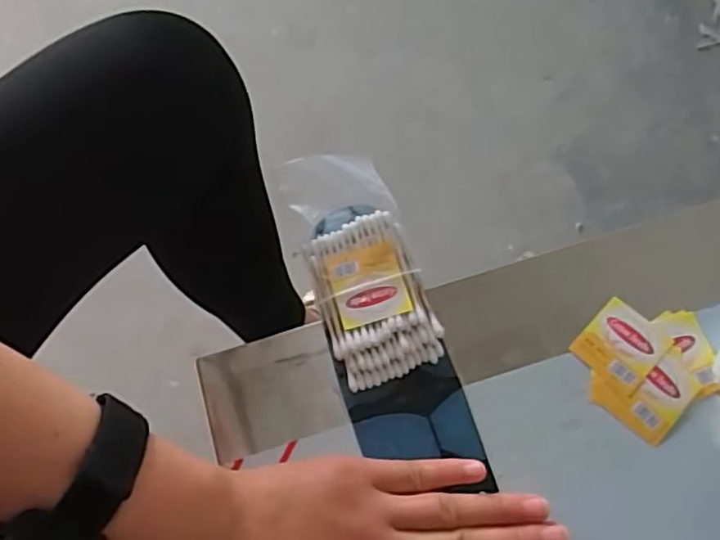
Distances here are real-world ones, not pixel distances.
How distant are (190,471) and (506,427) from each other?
163mm

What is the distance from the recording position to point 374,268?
0.350 metres

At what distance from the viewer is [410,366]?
340 mm

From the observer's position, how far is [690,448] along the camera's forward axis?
322mm

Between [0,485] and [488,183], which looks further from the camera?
[488,183]

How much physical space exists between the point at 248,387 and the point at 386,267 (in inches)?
3.93

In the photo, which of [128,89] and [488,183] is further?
[488,183]

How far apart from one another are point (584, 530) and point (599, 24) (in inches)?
33.35

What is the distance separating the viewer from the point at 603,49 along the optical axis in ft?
3.076

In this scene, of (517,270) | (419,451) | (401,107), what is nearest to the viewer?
(419,451)

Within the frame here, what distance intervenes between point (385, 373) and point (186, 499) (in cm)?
12.1

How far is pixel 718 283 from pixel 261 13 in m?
0.806

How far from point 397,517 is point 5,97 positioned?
0.965 ft

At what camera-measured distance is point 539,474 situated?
0.323 meters

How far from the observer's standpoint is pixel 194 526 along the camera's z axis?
266mm

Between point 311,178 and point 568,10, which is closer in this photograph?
point 311,178

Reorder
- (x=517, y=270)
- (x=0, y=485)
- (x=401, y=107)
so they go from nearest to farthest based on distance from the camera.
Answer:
1. (x=0, y=485)
2. (x=517, y=270)
3. (x=401, y=107)

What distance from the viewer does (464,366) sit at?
0.344 m

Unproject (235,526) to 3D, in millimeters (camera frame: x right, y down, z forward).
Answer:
(-54, 112, 274)

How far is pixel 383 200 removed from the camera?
1.209 feet

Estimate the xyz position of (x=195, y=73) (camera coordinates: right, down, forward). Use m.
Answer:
(-0.100, -0.119, 0.381)

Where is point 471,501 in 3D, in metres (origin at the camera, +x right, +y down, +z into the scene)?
(0.054, 0.112, 0.305)

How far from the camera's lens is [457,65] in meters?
0.874
